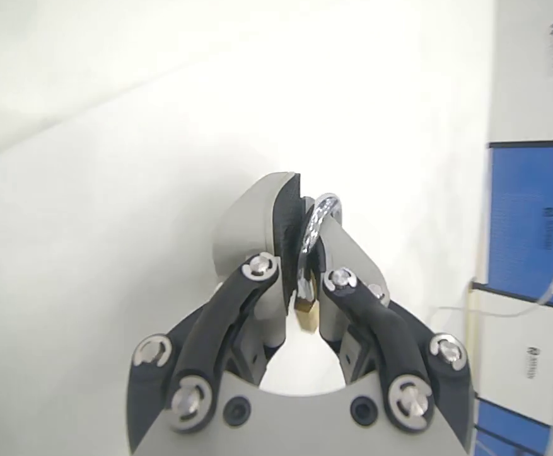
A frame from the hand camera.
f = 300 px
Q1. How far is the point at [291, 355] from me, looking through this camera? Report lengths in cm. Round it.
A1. ~18 cm.

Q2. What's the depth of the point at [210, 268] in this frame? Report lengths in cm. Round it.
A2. ~13 cm.

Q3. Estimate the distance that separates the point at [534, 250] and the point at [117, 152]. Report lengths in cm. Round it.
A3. ~335 cm.

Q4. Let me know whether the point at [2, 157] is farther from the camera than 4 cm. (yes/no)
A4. Yes.

